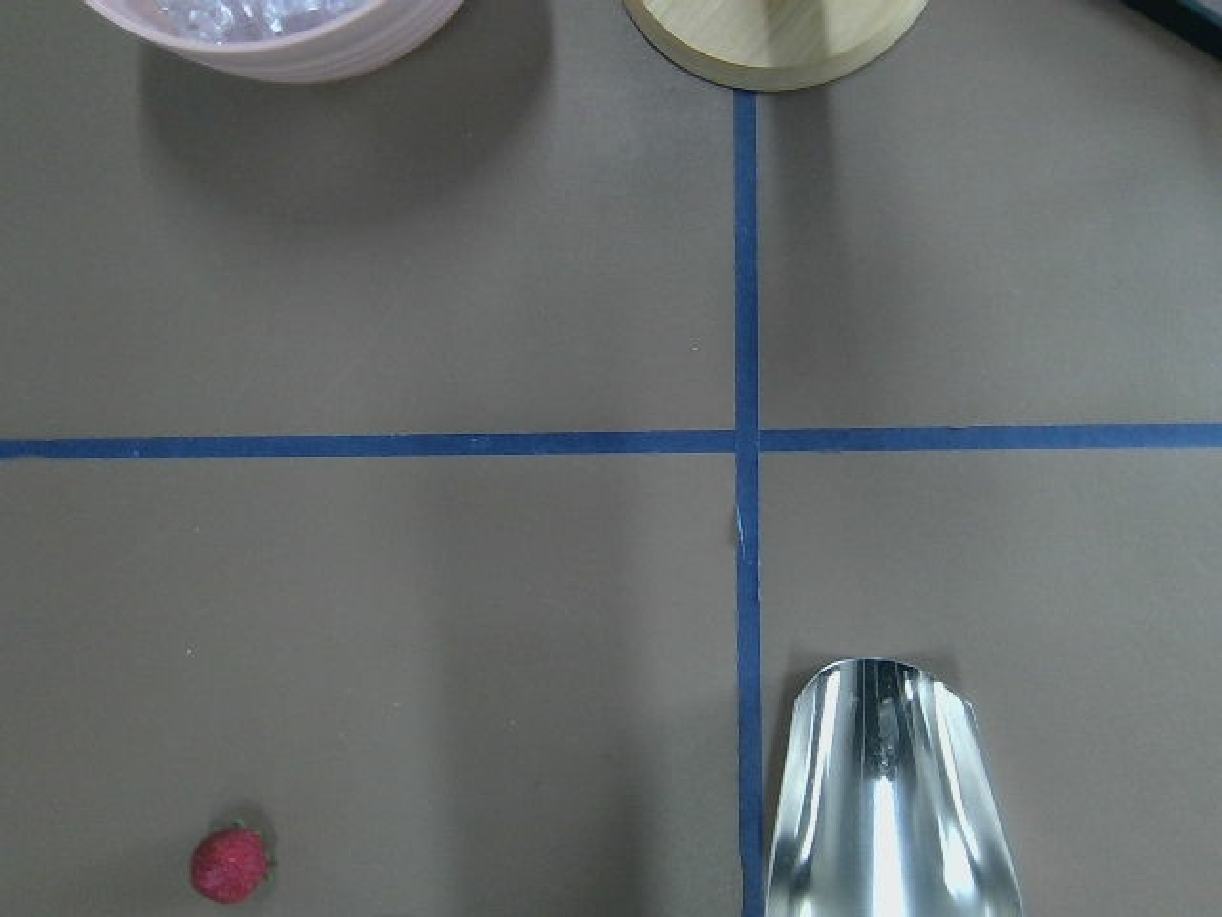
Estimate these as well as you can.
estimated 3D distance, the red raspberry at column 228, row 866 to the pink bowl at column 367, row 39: 345 mm
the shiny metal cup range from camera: 354 mm
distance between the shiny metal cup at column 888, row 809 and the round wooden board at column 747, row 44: 327 mm
